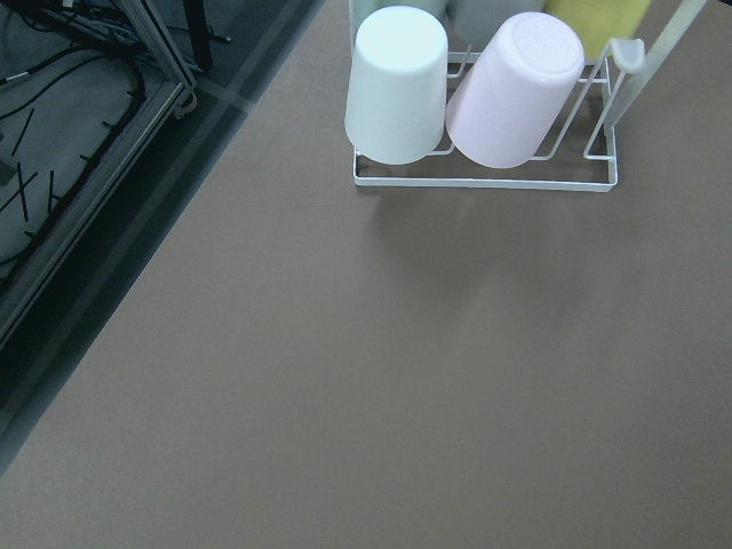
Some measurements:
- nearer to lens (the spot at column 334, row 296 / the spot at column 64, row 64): the spot at column 334, row 296
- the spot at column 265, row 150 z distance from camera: 48.6 cm
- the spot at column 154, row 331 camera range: 44.7 cm
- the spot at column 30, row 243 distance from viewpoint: 124.1 cm
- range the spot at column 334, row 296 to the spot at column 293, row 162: 13.0 cm
